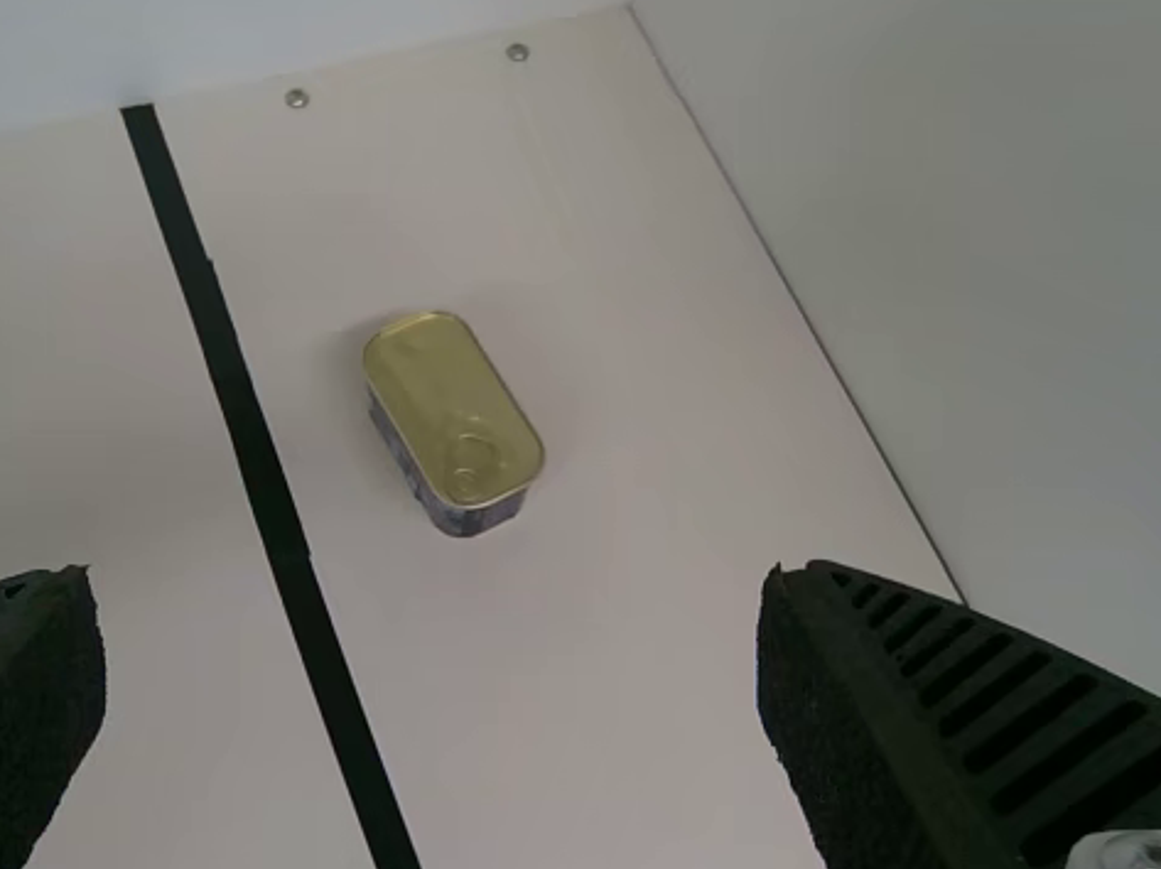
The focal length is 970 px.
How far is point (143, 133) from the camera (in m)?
0.540
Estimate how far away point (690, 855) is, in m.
0.429
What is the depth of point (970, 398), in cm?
45.1
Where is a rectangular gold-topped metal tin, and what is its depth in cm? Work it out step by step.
Position in the image: (462, 443)
Endpoints: (388, 325), (509, 516)
Size in the image = √((509 − 388)² + (516 − 325)²) = 226 px
Real size ≈ 10.7 cm
Depth = focal length × real size / size in the image = 970 × 10.7 / 226 = 45.9 cm
